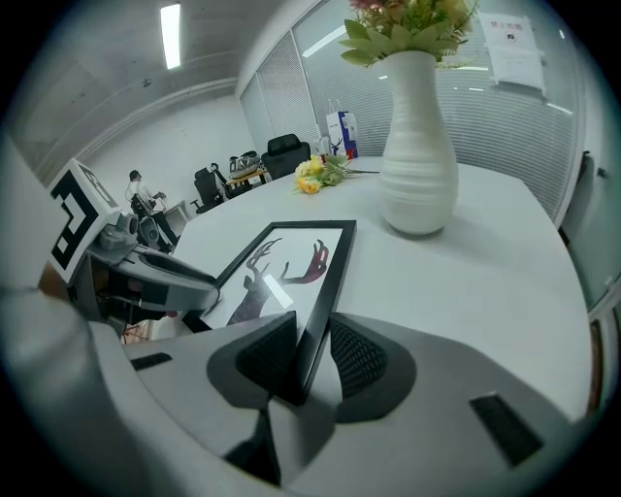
[request] Could you work out the distance between the spot at (407,134) and the spot at (297,157)?
A) 228 cm
B) 335 cm
C) 106 cm
D) 156 cm
[reply] D
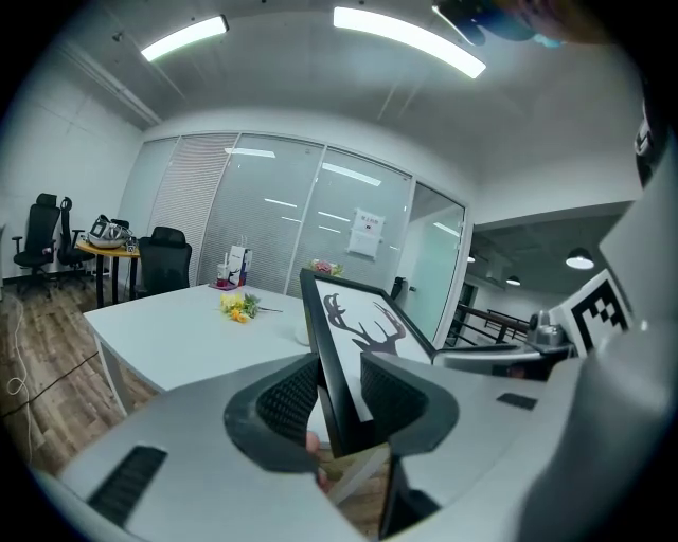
[request] Could you work out the distance between the spot at (389,203) and the spot at (212,374)?
A) 137 cm
B) 192 cm
C) 270 cm
D) 378 cm
[reply] B
